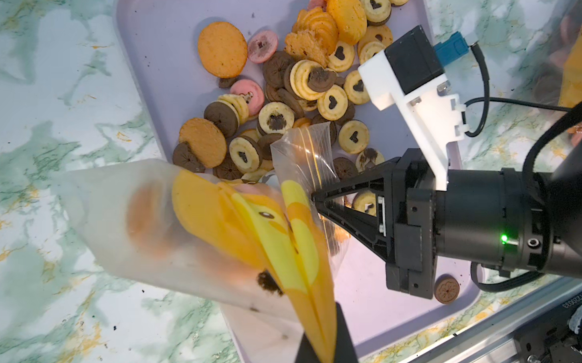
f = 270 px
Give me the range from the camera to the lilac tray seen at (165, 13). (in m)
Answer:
The lilac tray seen at (165, 13) appears at a camera distance of 0.236 m.
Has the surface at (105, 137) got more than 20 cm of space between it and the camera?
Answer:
yes
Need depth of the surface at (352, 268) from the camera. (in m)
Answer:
From the viewpoint of this photo, the surface at (352, 268) is 0.286 m away.
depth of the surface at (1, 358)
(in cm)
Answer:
The camera is separated from the surface at (1, 358) by 28.0 cm.
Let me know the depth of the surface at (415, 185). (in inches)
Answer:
The surface at (415, 185) lies at roughly 6.4 in from the camera.
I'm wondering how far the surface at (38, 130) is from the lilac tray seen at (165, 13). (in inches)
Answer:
distance from the lilac tray seen at (165, 13) to the surface at (38, 130) is roughly 5.6 in
